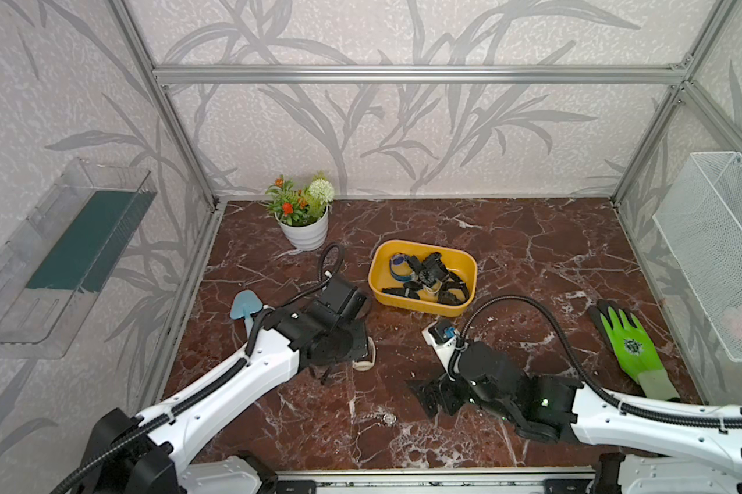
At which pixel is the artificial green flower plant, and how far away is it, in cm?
(294, 206), 100.4 cm
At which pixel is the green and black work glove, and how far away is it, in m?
(632, 345), 0.923 m
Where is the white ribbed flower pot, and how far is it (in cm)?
(311, 236), 106.4 cm
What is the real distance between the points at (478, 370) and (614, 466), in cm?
29.8
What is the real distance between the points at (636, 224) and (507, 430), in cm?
72.1
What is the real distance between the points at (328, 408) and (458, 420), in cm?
26.0
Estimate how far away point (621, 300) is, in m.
1.02
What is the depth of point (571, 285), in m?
1.05
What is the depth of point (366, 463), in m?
0.80
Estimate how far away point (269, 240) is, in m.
1.14
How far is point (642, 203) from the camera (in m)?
1.18
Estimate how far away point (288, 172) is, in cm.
120.6
